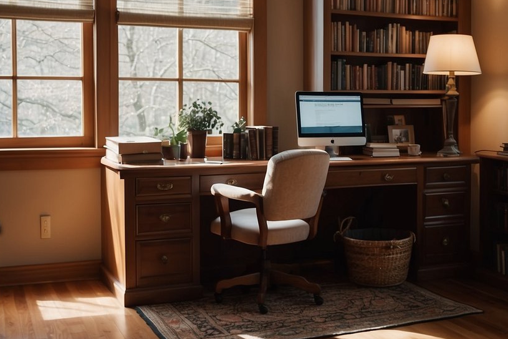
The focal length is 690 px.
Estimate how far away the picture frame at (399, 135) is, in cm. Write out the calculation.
Edge pixels: (388, 134), (414, 134)
Physical size ~ 18.5 cm
Size in the image = 414 - 388 = 26 px
Distance = focal length * physical size / size in the image = 690 * 18.5 / 26 = 491.0 cm
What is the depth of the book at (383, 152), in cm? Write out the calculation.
Edge pixels: (363, 151), (399, 152)
Physical size ~ 23.2 cm
Size in the image = sqrt((399 - 363)**2 + (152 - 151)**2) = 36 px
Distance = focal length * physical size / size in the image = 690 * 23.2 / 36 = 444.7 cm
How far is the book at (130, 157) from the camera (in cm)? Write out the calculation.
Edge pixels: (105, 155), (161, 155)
Physical size ~ 31.6 cm
Size in the image = 161 - 105 = 56 px
Distance = focal length * physical size / size in the image = 690 * 31.6 / 56 = 389.4 cm
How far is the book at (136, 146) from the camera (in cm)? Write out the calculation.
Edge pixels: (104, 145), (161, 144)
Physical size ~ 31.7 cm
Size in the image = sqrt((161 - 104)**2 + (145 - 144)**2) = 57 px
Distance = focal length * physical size / size in the image = 690 * 31.7 / 57 = 383.7 cm
